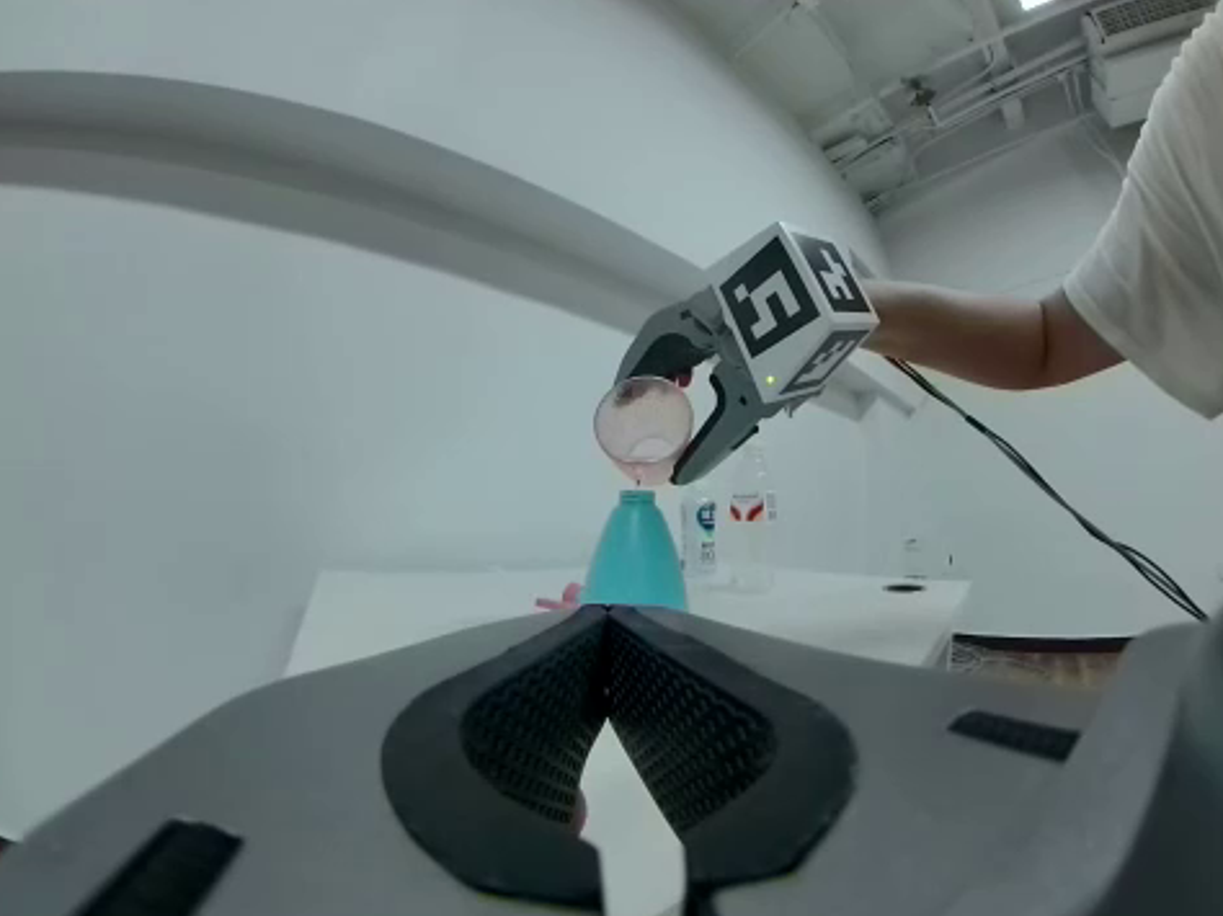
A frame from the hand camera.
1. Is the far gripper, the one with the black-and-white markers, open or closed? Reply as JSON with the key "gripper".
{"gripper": "open"}
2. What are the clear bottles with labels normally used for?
They are normally used to hold drinks such as water.
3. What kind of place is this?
A white-walled indoor room
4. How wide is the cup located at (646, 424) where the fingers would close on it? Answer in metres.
0.082 meters
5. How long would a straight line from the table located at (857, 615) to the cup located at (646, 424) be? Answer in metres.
0.371 meters
